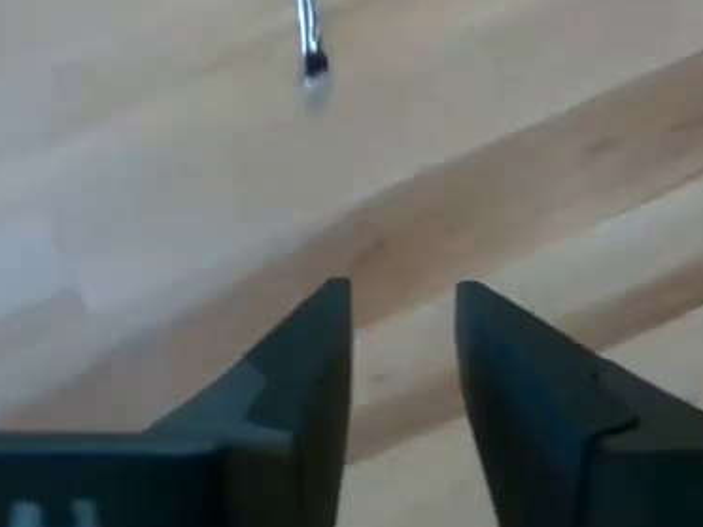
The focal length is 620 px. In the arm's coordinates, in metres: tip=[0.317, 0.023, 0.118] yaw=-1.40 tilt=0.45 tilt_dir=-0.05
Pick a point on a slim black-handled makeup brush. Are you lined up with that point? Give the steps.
Slim black-handled makeup brush: pixel (318, 78)
Where the gripper would land: (354, 288)
Error right in the image ≈ -0.013 m
Error up in the image ≈ 0.076 m
Image right, in the arm's axes = (cos(yaw), sin(yaw)) = (cos(-1.40), sin(-1.40)) = (0.170, -0.985)
Image up, in the arm's axes = (-sin(yaw), cos(yaw)) = (0.985, 0.170)
Move = error right × image right + error up × image up = -0.013 × (0.170, -0.985) + 0.076 × (0.985, 0.170) = (0.073, 0.026) m
New position = tip + move = (0.317, 0.023) + (0.073, 0.026) = (0.390, 0.049) m
Distance to move = √(0.073² + 0.026²) = 0.077 m
Lined up (within 0.02 m)? 0.077 ≥ 0.02, so no
